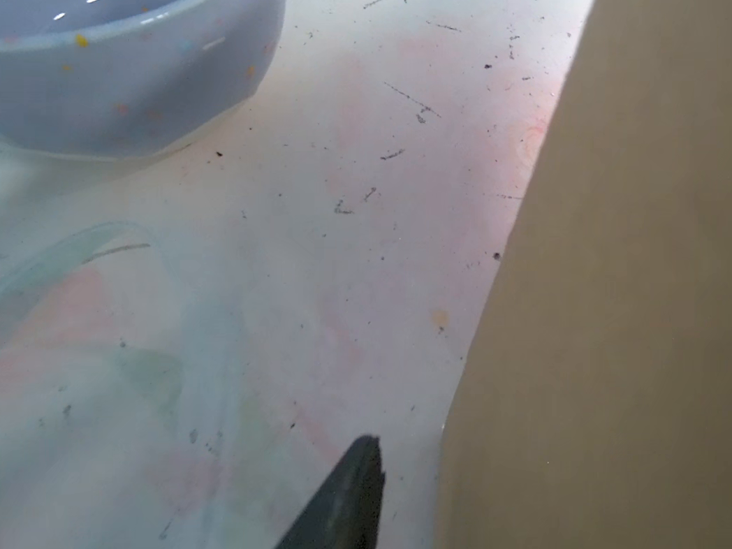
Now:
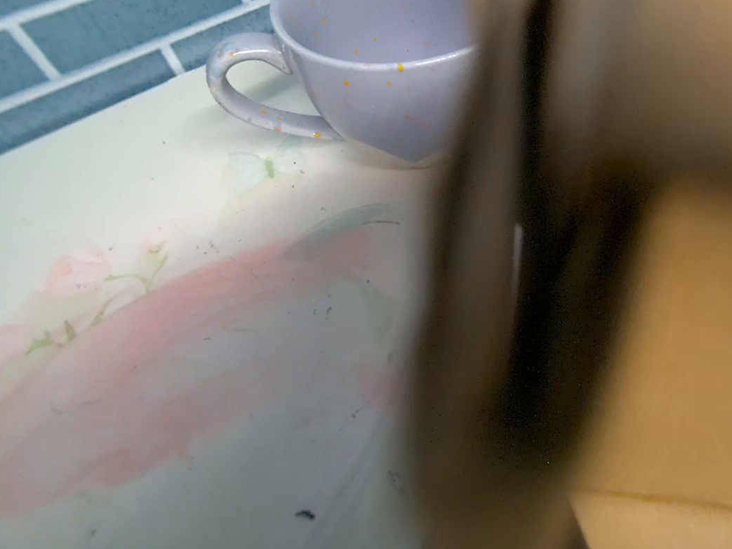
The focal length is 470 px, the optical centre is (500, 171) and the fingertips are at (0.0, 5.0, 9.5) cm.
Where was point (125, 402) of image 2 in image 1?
out of view
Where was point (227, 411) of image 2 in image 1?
out of view
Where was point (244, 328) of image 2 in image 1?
out of view
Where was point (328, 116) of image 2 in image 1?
out of view
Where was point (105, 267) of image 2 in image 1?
out of view
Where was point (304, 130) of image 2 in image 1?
out of view
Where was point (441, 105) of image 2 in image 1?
[182, 80]
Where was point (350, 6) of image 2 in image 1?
out of view
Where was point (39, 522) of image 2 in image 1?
out of view
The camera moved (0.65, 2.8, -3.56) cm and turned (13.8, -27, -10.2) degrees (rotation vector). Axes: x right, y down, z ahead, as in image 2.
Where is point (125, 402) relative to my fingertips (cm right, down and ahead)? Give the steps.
Same point in image 1: out of view, so can't triangulate
Estimated depth ≈ 17.6 cm
Right of the camera ≈ -14.1 cm
Down from the camera ≈ 8.1 cm
From the fingertips = (right, down, depth) − fingertips = (-14.1, 8.1, 17.6) − (0.0, 5.0, 9.5) = (-14.1, 3.1, 8.1) cm
Would the fingertips close on that exact spot? no
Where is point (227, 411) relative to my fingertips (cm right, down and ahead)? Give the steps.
Same point in image 1: out of view, so can't triangulate
Estimated depth ≈ 17.2 cm
Right of the camera ≈ -10.0 cm
Down from the camera ≈ 8.2 cm
From the fingertips = (right, down, depth) − fingertips = (-10.0, 8.2, 17.2) − (0.0, 5.0, 9.5) = (-10.0, 3.2, 7.7) cm
Would the fingertips close on that exact spot? no
